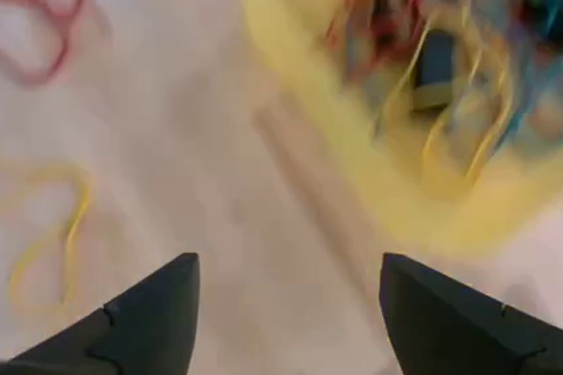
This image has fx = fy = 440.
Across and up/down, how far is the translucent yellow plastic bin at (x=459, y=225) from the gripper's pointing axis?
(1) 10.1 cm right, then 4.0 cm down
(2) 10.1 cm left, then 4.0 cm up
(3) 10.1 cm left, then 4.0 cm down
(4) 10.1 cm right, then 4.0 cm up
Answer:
(1) 10.1 cm right, then 4.0 cm down
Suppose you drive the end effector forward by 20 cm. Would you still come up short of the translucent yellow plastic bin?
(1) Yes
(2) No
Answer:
(2) No
